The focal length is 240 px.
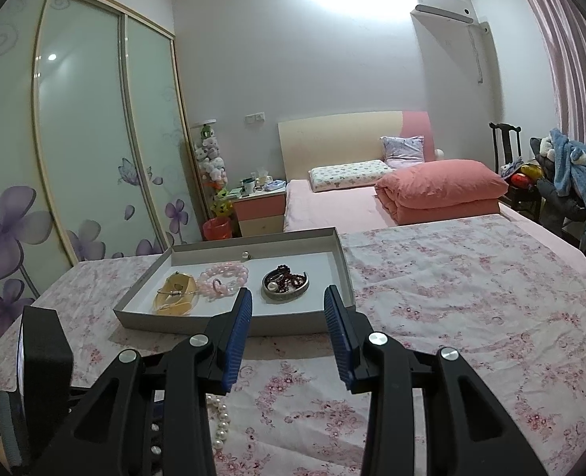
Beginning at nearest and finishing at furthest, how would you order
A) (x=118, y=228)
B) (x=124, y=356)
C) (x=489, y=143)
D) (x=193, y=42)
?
(x=124, y=356), (x=118, y=228), (x=193, y=42), (x=489, y=143)

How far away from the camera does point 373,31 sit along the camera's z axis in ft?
5.306

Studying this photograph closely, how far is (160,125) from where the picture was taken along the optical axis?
1613 millimetres

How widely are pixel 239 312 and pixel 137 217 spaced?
160.2cm

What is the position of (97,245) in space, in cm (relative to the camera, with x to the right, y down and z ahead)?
(-101.5, 4.7, 97.1)

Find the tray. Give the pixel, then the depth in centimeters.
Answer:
(275,325), 24.4 centimeters

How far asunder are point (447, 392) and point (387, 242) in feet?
1.234

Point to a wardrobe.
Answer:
[75, 133]

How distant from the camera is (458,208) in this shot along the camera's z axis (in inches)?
40.30

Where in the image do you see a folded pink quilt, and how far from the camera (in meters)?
(439, 189), 1.002 meters

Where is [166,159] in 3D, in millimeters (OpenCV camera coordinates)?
(-1014, -628, 1707)

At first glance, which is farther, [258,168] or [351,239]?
[258,168]

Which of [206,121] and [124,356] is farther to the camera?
[206,121]

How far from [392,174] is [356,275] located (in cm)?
111.4

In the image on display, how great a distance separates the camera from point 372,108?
1953mm

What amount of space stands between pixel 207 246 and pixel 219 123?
2.015m

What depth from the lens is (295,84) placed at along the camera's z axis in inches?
74.71

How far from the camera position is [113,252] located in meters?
1.096

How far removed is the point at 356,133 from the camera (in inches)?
78.46

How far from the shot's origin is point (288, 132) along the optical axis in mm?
2029
